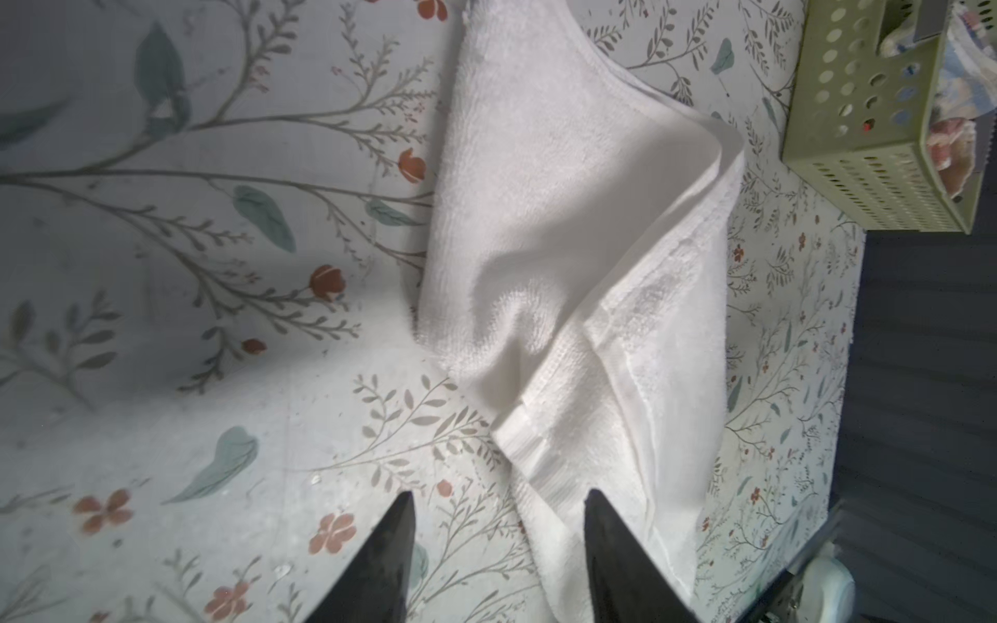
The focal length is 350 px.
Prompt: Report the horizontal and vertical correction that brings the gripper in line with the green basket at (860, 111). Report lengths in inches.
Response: right: 10.7, up: 3.8

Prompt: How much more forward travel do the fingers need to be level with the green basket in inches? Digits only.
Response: 9.0

